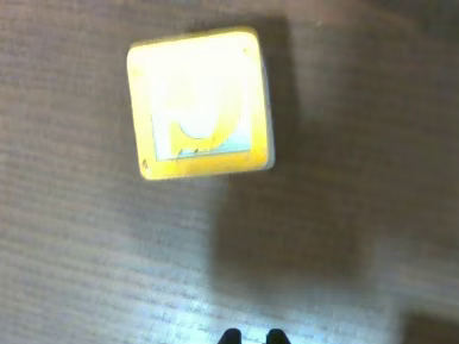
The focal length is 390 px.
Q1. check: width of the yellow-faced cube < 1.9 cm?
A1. nope

